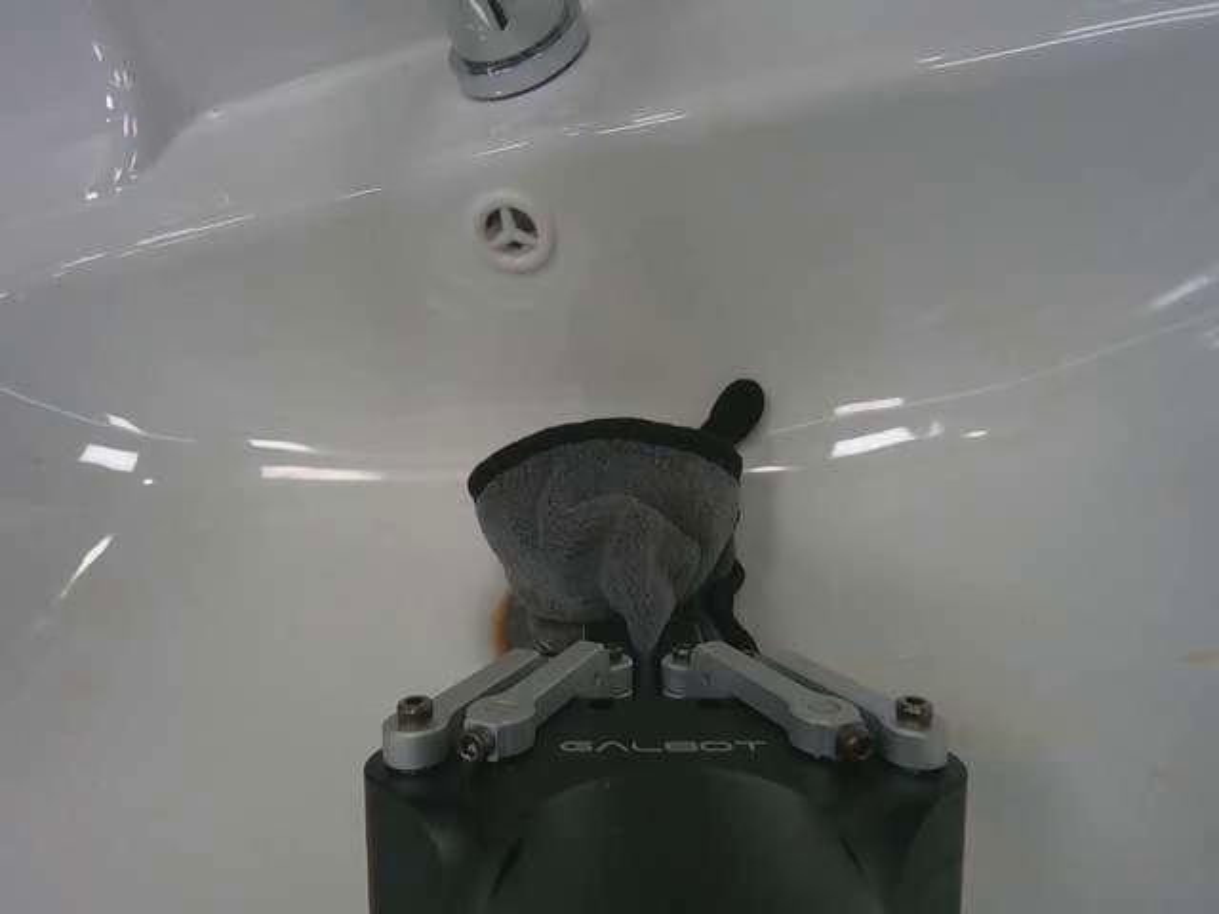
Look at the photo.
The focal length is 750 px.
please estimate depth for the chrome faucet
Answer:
244 mm
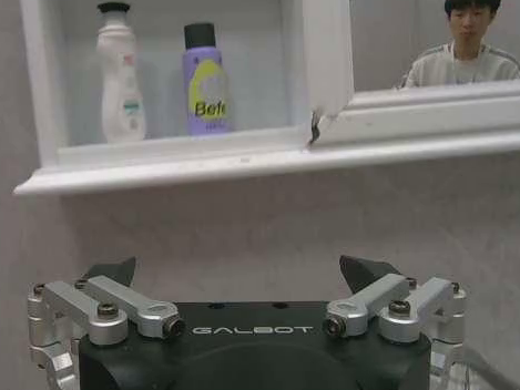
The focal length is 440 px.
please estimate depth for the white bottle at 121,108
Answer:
458 mm
